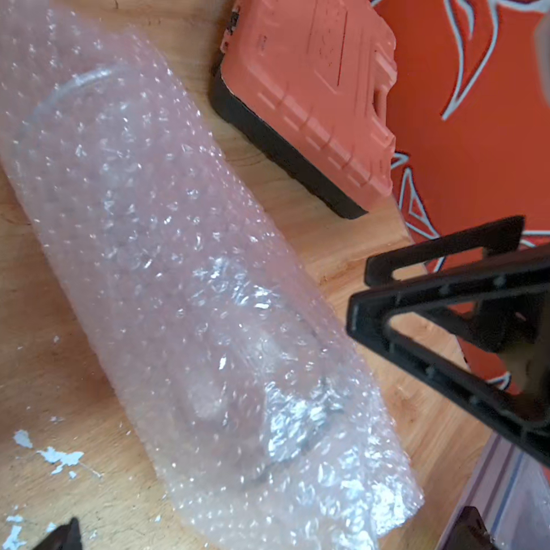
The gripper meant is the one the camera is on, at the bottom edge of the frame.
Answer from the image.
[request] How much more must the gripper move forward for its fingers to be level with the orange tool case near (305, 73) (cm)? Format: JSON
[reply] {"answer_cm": 31.6}
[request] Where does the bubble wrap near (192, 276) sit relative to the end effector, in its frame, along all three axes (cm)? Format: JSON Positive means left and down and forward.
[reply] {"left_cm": 3.4, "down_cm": -3.0, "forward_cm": 10.1}
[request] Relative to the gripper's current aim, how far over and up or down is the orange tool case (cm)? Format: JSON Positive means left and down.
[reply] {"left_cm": -3.2, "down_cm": -12.2}
